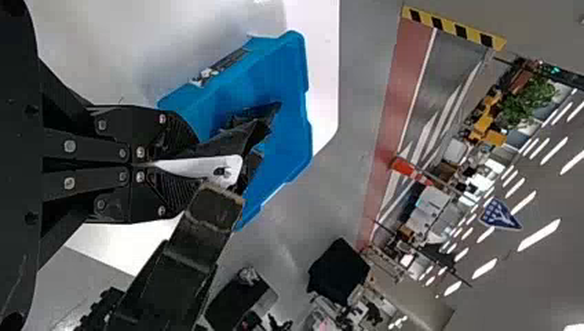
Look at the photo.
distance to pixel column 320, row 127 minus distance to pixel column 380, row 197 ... -4.75 metres
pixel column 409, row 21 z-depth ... 2.65 metres
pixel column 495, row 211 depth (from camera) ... 4.10 metres
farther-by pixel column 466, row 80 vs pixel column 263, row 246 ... 2.81 metres
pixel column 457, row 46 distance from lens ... 4.08 metres
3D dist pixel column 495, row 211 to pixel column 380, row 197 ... 1.84 metres
